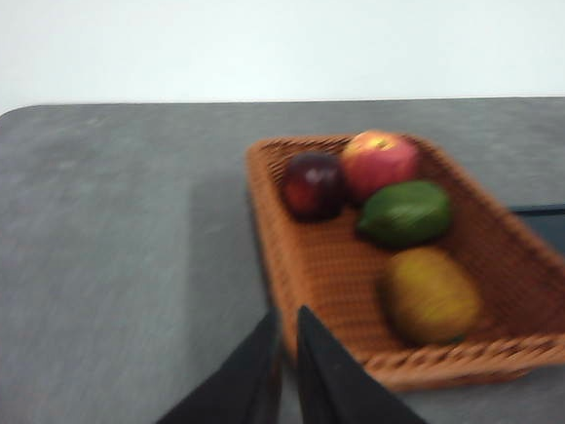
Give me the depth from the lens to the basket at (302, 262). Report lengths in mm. Maybe 363 mm.
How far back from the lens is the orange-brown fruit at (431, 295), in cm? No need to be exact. Roughly 27 cm.
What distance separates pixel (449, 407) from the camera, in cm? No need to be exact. The depth is 27 cm.
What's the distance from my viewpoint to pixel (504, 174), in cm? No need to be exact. Depth: 54 cm.
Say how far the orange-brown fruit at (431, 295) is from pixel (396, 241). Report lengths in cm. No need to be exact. Around 10 cm, point to point.
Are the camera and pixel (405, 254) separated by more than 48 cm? no
